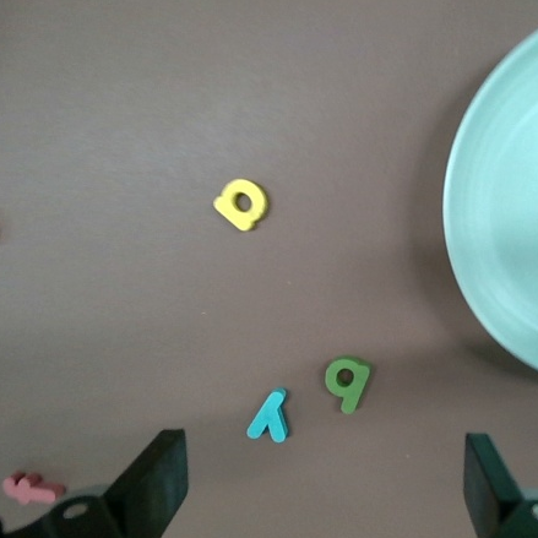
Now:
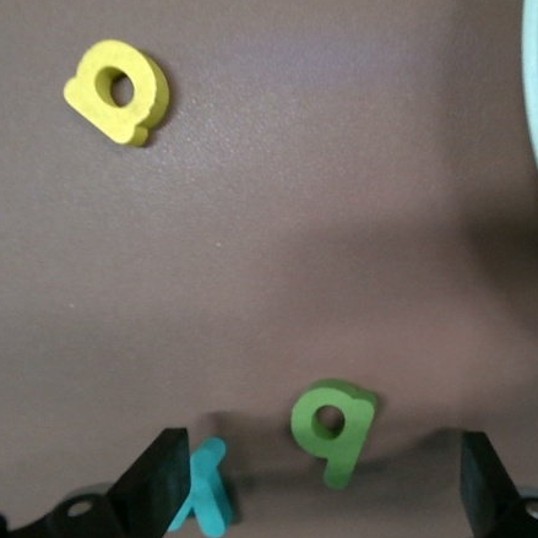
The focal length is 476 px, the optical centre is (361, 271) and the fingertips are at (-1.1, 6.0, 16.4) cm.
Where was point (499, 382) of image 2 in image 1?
[429, 354]
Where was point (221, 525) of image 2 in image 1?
[283, 435]
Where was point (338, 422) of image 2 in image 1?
[350, 377]
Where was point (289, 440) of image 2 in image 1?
[323, 387]
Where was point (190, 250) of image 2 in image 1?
[273, 285]
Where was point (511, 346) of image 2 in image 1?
[435, 333]
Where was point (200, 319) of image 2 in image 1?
[276, 322]
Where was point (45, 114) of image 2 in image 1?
[204, 216]
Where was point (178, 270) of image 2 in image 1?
[266, 296]
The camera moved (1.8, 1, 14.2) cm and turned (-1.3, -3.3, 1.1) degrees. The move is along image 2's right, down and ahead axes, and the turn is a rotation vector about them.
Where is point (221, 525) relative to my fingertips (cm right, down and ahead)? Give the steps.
Match in image 1: (283, 435)
Lens distortion: small
Without the rotation = (283, 435) rotated by (1.3, 3.3, -1.1) degrees = (314, 423)
Parallax in y = 423 − 525 = -102 px
Pixels from centre = 423 − 271 = 152 px
Depth = (focal length × move down − pixels from centre × move ahead) / parallax = (476 × 1 − 152 × 14.2) / (-102) = (476 − 2158.4) / (-102) = -1682.4 / (-102) = 16.5 cm
Right of the camera = (x − centre x) × depth / focal length = (221 − 361) × 16.5 / 476 = -4.9 cm
Down from the camera = (y − centre y) × depth / focal length = (525 − 271) × 16.5 / 476 = 8.8 cm
From the fingertips = (right, down, depth) − fingertips = (-4.9, 8.8, 16.5) − (-1.1, 6.0, 16.4) = (-3.8, 2.8, 0.1) cm
Would closing now pinch that exact spot? no
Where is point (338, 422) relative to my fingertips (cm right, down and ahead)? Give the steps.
Match in image 1: (350, 377)
Lens distortion: small
Without the rotation = (350, 377) rotated by (1.3, 3.3, -1.1) degrees = (379, 366)
Parallax in y = 366 − 422 = -56 px
Pixels from centre = 366 − 271 = 95 px
Depth = (focal length × move down − pixels from centre × move ahead) / parallax = (476 × 1 − 95 × 14.2) / (-56) = (476 − 1349) / (-56) = -873 / (-56) = 15.6 cm
Right of the camera = (x − centre x) × depth / focal length = (338 − 361) × 15.6 / 476 = -0.8 cm
Down from the camera = (y − centre y) × depth / focal length = (422 − 271) × 15.6 / 476 = 4.9 cm
From the fingertips = (right, down, depth) − fingertips = (-0.8, 4.9, 15.6) − (-1.1, 6.0, 16.4) = (0.3, -1.1, -0.8) cm
Would closing now pinch that exact spot? maybe
